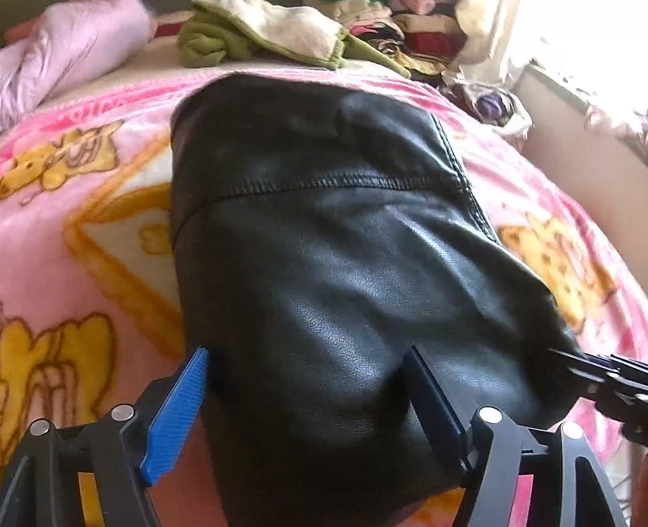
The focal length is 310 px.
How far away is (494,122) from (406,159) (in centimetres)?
155.4

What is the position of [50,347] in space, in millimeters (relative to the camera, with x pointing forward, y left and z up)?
(158, 199, -60)

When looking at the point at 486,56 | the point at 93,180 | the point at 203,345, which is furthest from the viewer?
the point at 486,56

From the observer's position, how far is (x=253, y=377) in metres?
0.106

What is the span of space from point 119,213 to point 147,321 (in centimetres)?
13.3

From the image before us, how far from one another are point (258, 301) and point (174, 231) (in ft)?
0.269

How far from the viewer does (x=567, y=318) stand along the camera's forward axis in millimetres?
262

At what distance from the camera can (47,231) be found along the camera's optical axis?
0.735 ft

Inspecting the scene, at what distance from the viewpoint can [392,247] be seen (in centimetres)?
15.7

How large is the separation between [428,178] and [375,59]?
102.4 centimetres

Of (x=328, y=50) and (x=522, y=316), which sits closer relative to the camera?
(x=522, y=316)

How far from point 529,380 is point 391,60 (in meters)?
1.172

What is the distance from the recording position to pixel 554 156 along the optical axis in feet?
4.548

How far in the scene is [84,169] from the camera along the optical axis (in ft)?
0.987

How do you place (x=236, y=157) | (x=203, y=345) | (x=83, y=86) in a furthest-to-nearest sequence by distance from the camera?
1. (x=83, y=86)
2. (x=236, y=157)
3. (x=203, y=345)

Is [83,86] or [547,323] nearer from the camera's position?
[547,323]

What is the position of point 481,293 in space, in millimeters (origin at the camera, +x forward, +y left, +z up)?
(152, -84, -15)

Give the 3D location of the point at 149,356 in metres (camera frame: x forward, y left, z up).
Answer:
(0.176, 0.114, -0.061)

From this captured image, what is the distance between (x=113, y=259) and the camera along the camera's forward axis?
22.0cm

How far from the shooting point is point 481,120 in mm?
1344

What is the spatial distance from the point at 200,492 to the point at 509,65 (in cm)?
217.0

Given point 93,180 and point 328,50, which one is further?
point 328,50

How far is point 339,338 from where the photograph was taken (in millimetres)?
117
